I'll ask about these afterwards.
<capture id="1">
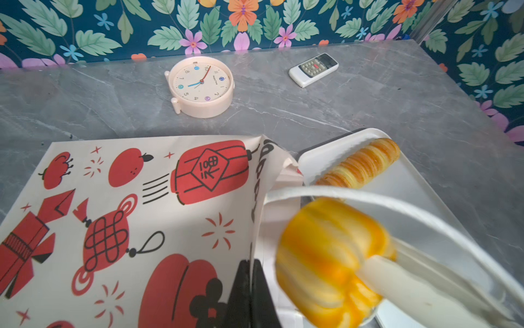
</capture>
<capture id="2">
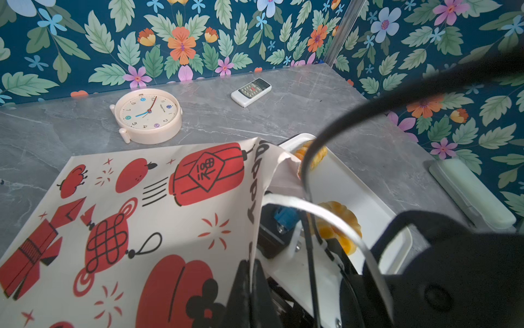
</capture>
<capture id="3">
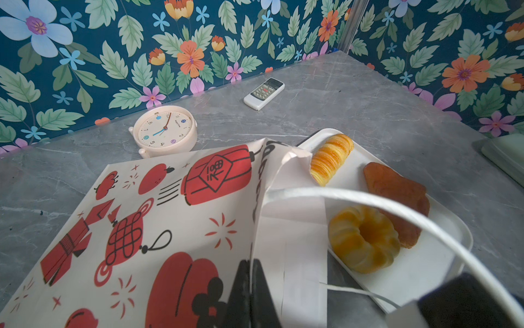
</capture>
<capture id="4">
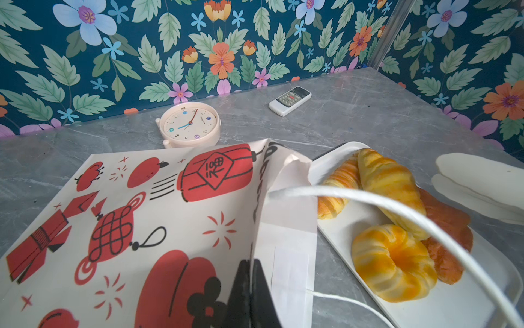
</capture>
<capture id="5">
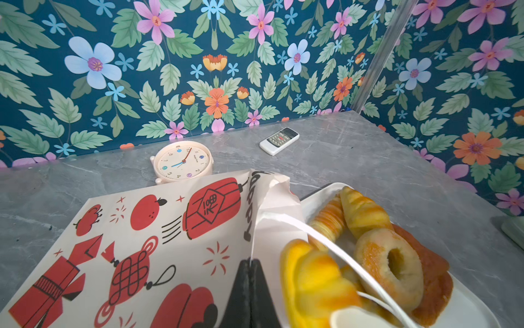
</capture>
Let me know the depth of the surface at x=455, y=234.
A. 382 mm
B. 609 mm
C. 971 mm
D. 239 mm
A
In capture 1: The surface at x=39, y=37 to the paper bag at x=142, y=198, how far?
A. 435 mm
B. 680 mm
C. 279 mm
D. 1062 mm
A
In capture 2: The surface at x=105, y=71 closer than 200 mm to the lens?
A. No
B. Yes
A
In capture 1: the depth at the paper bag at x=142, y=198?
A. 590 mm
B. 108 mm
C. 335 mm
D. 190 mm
D
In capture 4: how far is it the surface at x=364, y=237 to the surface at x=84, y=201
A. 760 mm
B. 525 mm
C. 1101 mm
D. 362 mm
D
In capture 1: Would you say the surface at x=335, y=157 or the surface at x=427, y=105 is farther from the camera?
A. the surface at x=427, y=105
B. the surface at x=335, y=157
A
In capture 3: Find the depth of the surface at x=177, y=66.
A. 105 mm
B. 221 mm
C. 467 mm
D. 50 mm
C
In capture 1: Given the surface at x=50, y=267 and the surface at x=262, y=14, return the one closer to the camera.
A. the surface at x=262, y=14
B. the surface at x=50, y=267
B
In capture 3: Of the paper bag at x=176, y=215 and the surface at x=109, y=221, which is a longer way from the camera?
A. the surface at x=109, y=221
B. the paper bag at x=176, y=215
A
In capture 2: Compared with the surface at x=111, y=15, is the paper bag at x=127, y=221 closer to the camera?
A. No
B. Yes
B
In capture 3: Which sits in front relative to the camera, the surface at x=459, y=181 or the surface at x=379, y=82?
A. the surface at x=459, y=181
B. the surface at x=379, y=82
A
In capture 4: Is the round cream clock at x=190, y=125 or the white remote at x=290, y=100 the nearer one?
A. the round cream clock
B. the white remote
A
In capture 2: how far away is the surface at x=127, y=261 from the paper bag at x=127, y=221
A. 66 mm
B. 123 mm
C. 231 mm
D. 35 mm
D
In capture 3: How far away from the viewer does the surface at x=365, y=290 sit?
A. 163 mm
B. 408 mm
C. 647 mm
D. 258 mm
D
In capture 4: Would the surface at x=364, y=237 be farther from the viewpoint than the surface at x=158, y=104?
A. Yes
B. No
B
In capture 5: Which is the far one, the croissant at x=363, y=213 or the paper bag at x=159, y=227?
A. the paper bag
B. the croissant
B
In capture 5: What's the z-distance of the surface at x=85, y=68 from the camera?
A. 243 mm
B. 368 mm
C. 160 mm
B
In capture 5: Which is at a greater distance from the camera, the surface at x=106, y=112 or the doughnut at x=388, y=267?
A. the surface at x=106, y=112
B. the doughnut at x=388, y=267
A
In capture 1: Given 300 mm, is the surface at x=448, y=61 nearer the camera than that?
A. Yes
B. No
B
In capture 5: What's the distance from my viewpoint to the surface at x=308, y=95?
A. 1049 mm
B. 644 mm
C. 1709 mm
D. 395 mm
B
